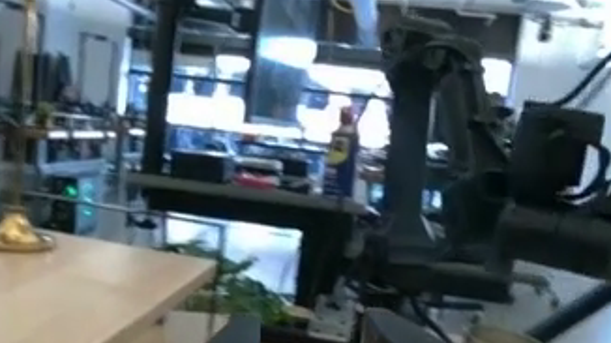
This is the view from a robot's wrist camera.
Sideways adjustment for the gold holder at [14, 237]?
(a) 0.20 m right (b) 0.20 m left
b
How deep is the gold holder at [14, 237] relative to the fingertips, in the gripper's pointing direction?
(a) 0.35 m (b) 0.17 m
a
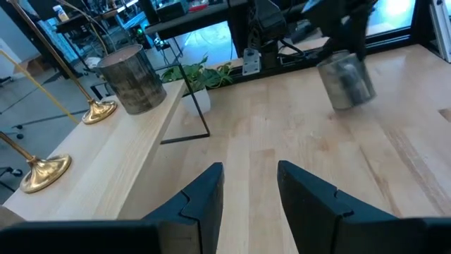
Sideways adjustment for the gold holder at [49, 168]?
(a) 0.25 m right (b) 0.25 m left
b
How deep is the gold holder at [49, 168] relative to the fingertips, in the gripper's pointing direction?
(a) 0.29 m (b) 0.49 m (c) 0.17 m
c
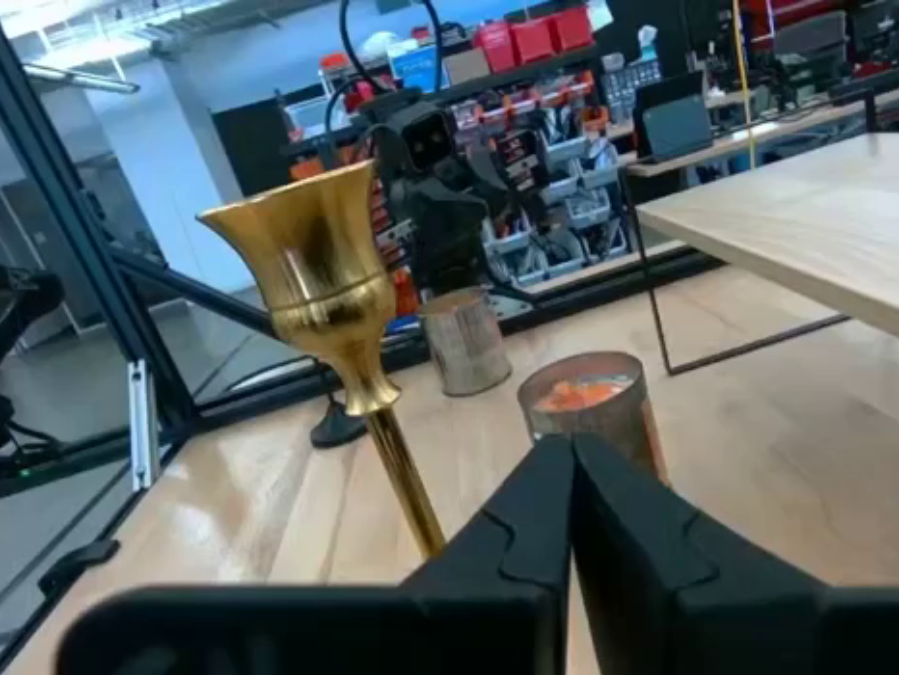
Sideways adjustment for the gold holder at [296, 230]?
(a) 0.05 m left (b) 0.05 m right
a
How deep is the gold holder relative to the fingertips, in the gripper's pointing direction? [metres] Roughly is fine.
0.01 m.
